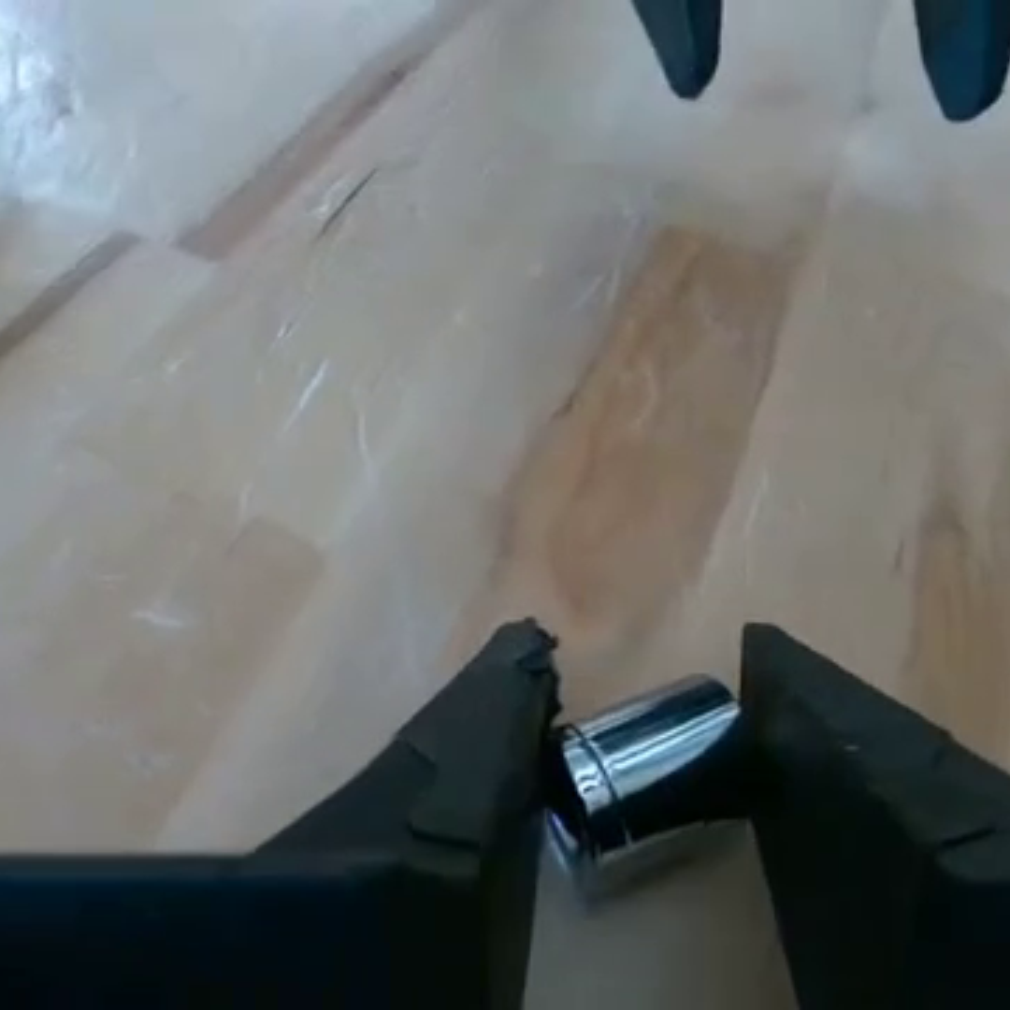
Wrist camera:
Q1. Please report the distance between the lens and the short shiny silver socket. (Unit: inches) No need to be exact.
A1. I'd say 3 inches.

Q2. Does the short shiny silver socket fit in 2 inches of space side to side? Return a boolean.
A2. true

